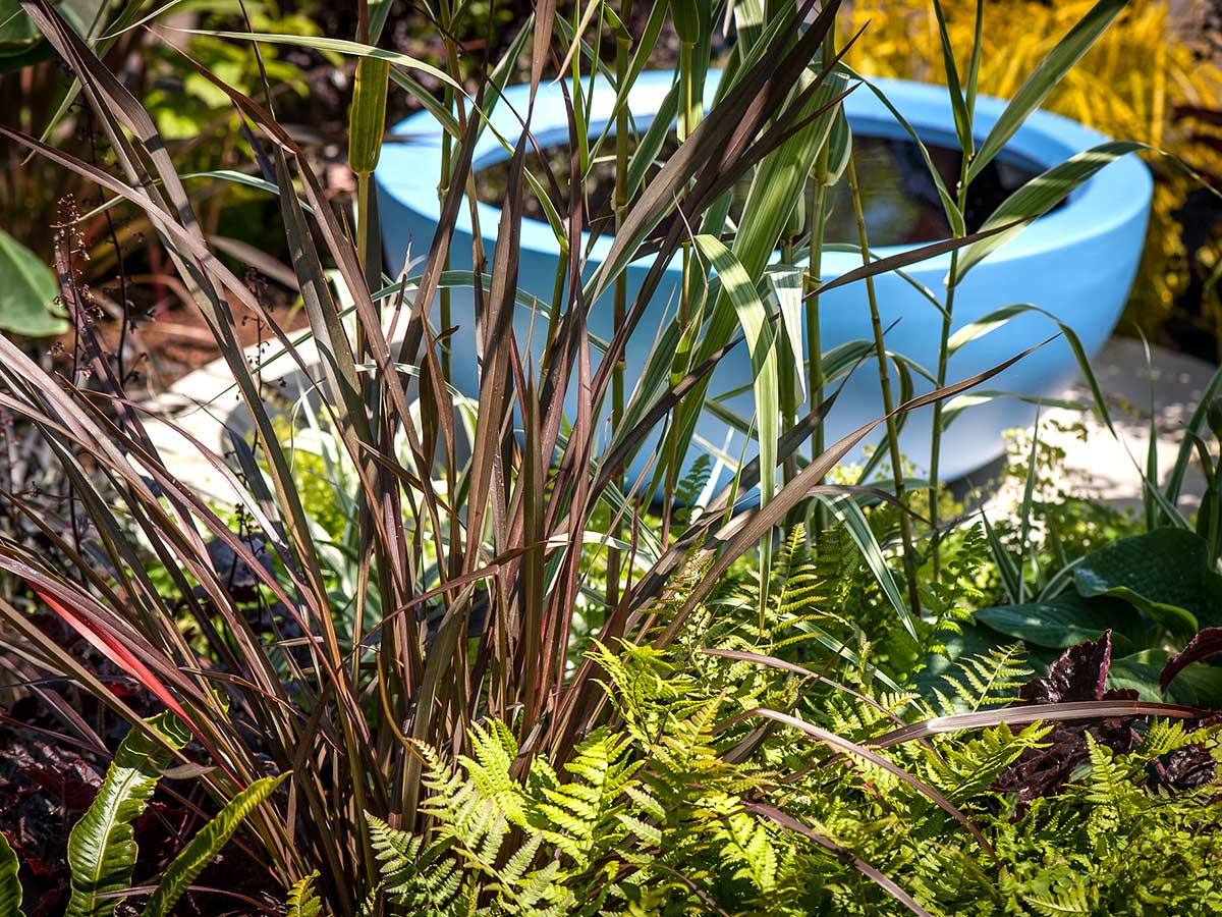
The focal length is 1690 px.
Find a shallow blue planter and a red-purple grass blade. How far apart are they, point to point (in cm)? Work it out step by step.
Shallow blue planter: at (1024, 268), depth ≈ 185.3 cm
Red-purple grass blade: at (1034, 717), depth ≈ 107.3 cm
Gap in the image plane ≈ 41.8 cm
Depth gap = 185.3 - 107.3 = 78.0 cm
Distance = √(gap in the image plane² + depth gap²) = √(41.8² + 78.0²) = 88.5 cm
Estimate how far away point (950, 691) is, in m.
1.31
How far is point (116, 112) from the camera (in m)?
1.11
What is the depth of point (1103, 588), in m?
1.40
